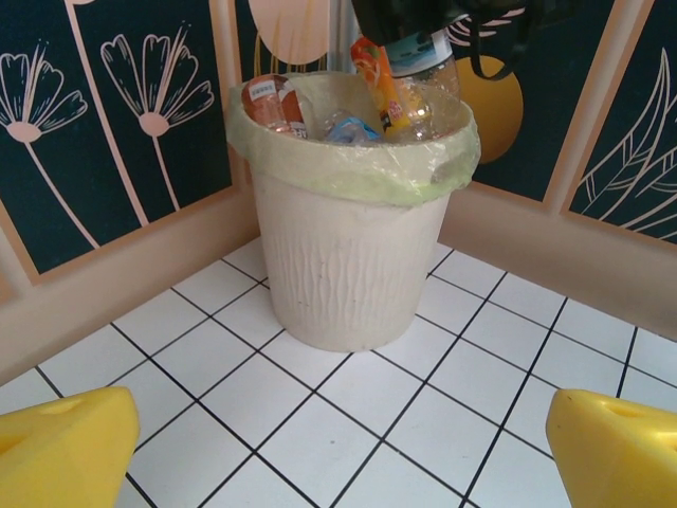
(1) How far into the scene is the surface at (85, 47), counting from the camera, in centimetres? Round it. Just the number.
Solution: 45
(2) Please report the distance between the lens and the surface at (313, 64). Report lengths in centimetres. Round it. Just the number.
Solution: 75
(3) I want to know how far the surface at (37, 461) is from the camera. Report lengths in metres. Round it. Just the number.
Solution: 0.06
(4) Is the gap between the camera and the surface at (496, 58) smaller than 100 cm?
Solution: yes
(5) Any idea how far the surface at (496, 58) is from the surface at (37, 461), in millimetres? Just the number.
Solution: 729
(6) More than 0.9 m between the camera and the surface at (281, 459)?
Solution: no
